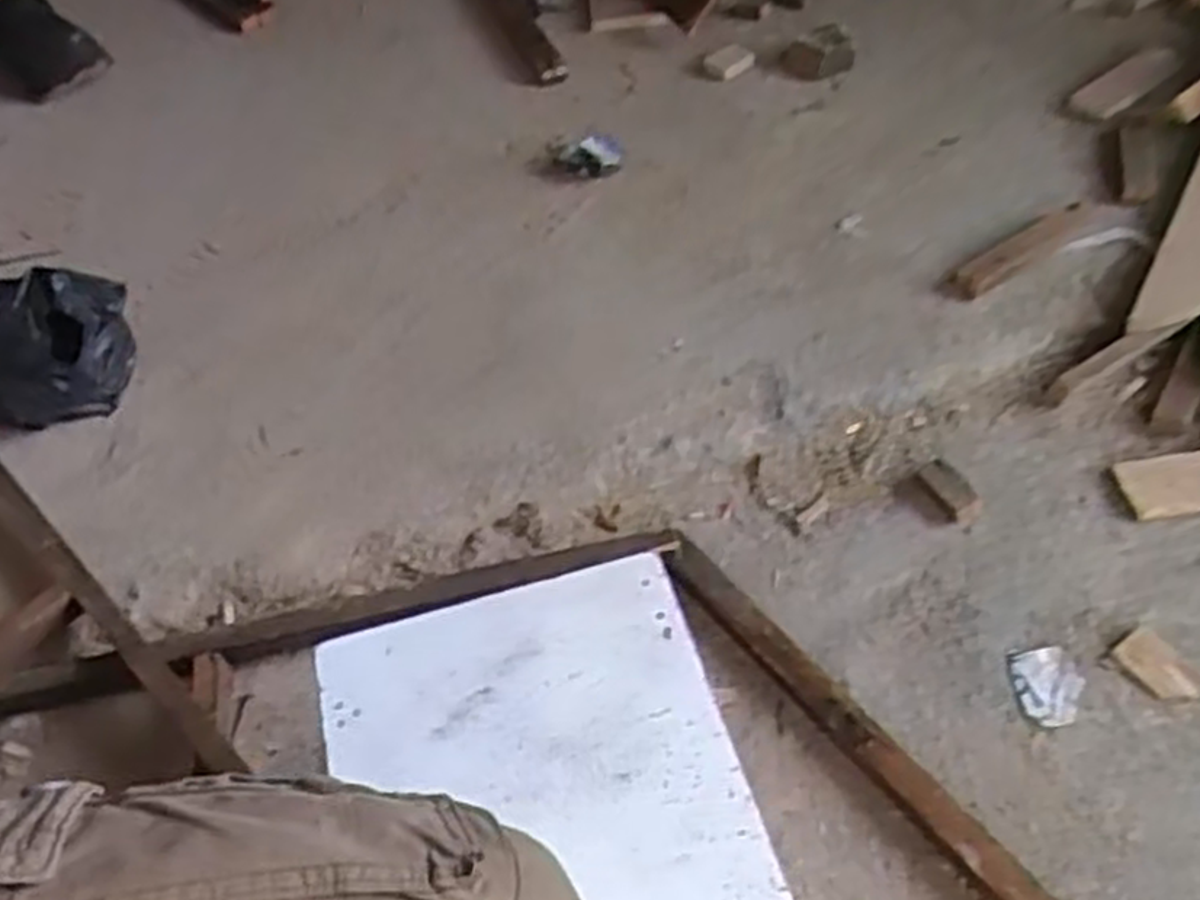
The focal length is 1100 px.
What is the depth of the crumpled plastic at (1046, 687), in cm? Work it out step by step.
Edge pixels: (1046, 646), (1046, 728)
True size ≈ 6.7 cm
Apparent size = 728 - 646 = 82 px
Depth = focal length * true size / apparent size = 1100 * 6.7 / 82 = 89.9 cm
